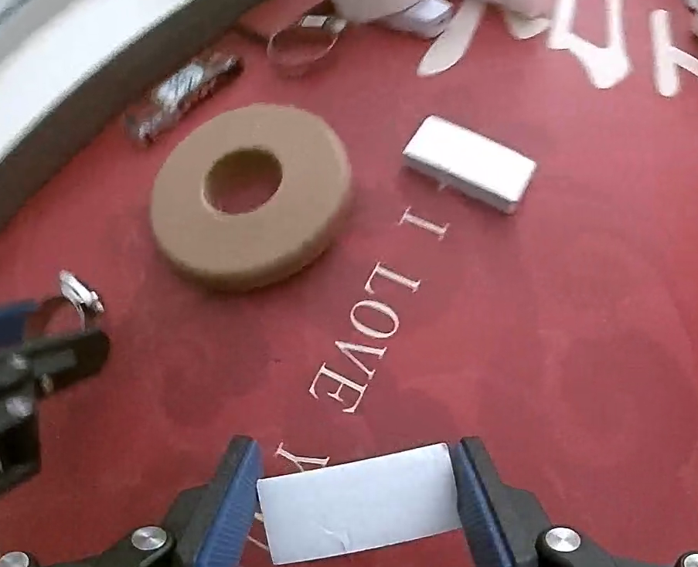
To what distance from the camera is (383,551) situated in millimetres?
140

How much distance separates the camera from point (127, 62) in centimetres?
21.5

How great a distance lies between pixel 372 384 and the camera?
163 mm

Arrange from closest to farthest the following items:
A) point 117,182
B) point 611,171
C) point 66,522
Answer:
point 66,522
point 611,171
point 117,182

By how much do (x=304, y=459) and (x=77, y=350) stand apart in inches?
3.39

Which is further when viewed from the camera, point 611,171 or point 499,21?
point 499,21

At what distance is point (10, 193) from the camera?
0.682 ft

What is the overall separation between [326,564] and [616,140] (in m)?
0.22

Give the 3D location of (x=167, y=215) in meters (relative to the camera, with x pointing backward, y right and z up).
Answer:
(-0.181, -0.073, 0.028)

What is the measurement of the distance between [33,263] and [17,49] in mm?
244

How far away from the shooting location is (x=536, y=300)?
0.549 ft

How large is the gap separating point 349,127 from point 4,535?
246 mm

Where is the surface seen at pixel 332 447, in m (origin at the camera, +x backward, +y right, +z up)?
(-0.156, -0.006, -0.056)

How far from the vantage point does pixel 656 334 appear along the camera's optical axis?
6.17 inches

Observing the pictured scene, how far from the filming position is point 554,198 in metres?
0.18

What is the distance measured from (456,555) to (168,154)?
211 millimetres

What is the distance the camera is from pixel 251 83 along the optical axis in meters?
0.23

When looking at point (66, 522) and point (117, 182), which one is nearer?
point (66, 522)

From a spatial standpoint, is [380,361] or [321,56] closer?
[380,361]

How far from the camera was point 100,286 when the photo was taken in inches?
7.52

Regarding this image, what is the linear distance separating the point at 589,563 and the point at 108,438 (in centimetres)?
17.1

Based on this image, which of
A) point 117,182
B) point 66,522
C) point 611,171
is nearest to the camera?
point 66,522

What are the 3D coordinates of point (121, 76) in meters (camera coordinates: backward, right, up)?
(-0.218, -0.121, 0.114)
